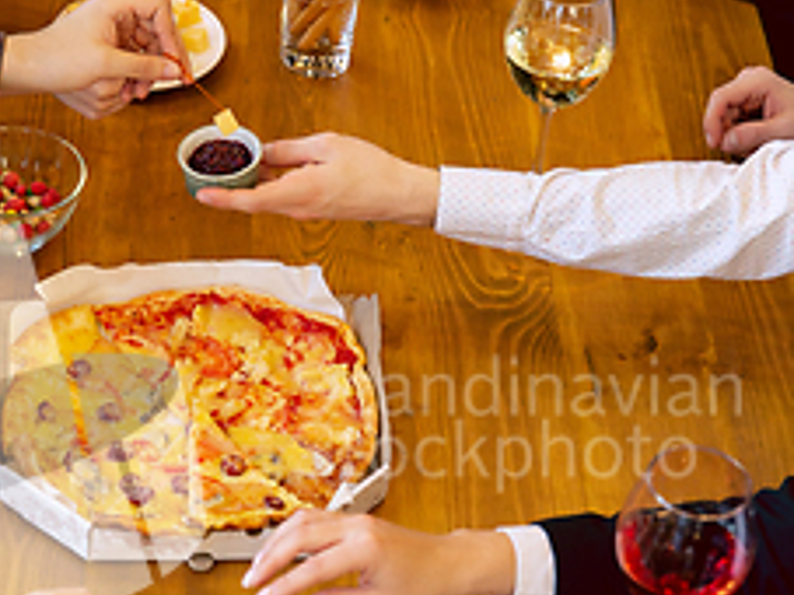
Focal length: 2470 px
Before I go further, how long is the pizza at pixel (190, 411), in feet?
approx. 0.9 feet
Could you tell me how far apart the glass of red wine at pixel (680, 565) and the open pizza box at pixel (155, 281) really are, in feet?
approx. 1.8 feet
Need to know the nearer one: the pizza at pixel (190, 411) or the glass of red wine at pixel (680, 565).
the glass of red wine
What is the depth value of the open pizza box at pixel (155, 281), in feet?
approx. 6.5 feet
